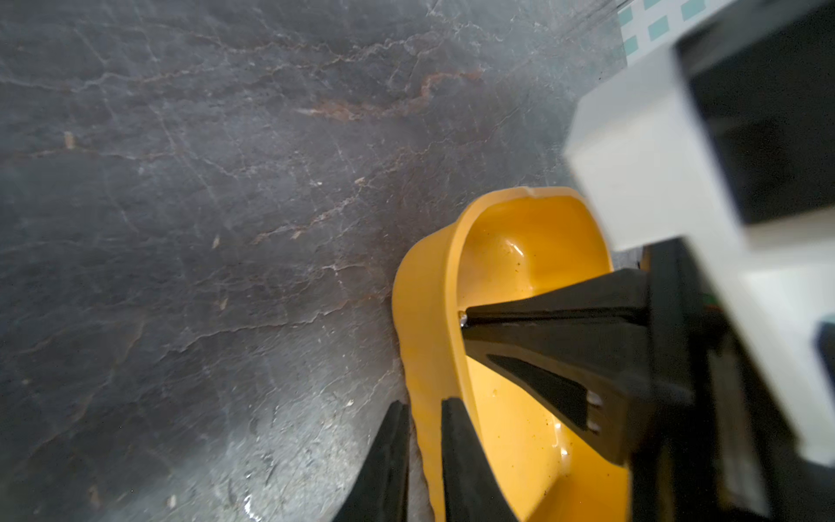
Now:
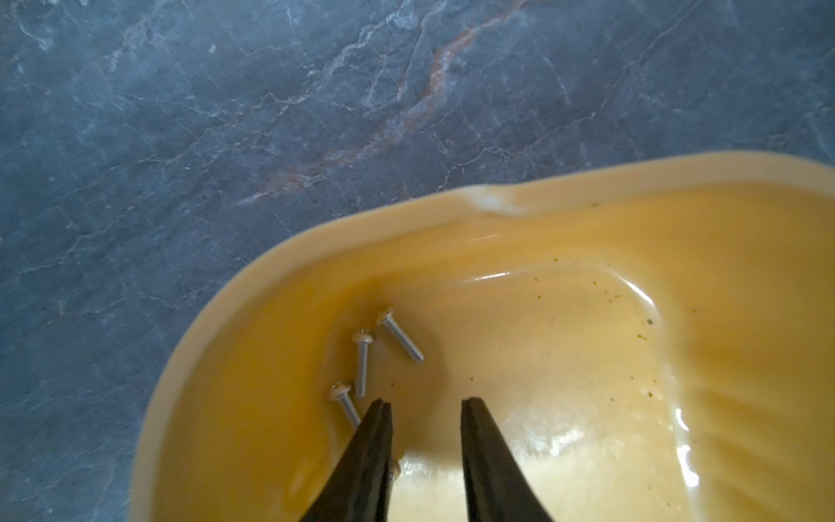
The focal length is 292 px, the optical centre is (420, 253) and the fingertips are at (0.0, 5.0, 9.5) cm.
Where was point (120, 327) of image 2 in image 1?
[163, 180]
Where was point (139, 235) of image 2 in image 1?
[195, 100]
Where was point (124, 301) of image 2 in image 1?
[170, 156]
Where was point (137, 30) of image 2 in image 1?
out of view
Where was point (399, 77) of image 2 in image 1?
[406, 78]
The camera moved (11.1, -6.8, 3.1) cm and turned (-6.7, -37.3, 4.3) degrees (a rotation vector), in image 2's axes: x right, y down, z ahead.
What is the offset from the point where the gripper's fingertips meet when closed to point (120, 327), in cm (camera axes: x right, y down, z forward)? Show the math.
In image 1: (163, 180)
Lens distortion: small
Without the rotation = (163, 180) rotated by (6.7, 37.3, -4.3) degrees = (392, 174)
Disparity in x = 392 - 120 = 272 px
Pixels from centre = 392 - 420 = -28 px
Depth = (focal length * move right - pixels from centre * move ahead) / disparity = (292 * 11.1 - (-28) * 3.1) / 272 = (3241.2 - (-86.8)) / 272 = 3328 / 272 = 12.2 cm
Right of the camera ≈ -12.6 cm
Down from the camera ≈ 2.9 cm
From the fingertips = (right, down, depth) - fingertips = (-12.6, 2.9, 12.2) - (0.0, 5.0, 9.5) = (-12.6, -2.1, 2.7) cm
Between the fingers? no
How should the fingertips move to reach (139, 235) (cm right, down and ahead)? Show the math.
In image 1: (195, 100)
Lens distortion: small
Without the rotation = (195, 100) rotated by (6.7, 37.3, -4.3) degrees = (404, 102)
Disparity in x = 404 - 139 = 265 px
Pixels from centre = 404 - 420 = -16 px
Depth = (focal length * move right - pixels from centre * move ahead) / disparity = (292 * 11.1 - (-16) * 3.1) / 265 = (3241.2 - (-49.6)) / 265 = 3290.8 / 265 = 12.4 cm
Right of the camera = (x - centre x) * depth / focal length = (139 - 420) * 12.4 / 292 = -11.9 cm
Down from the camera = (y - centre y) * depth / focal length = (235 - 253) * 12.4 / 292 = -0.8 cm
From the fingertips = (right, down, depth) - fingertips = (-11.9, -0.8, 12.4) - (0.0, 5.0, 9.5) = (-11.9, -5.8, 2.9) cm
Between the fingers? no
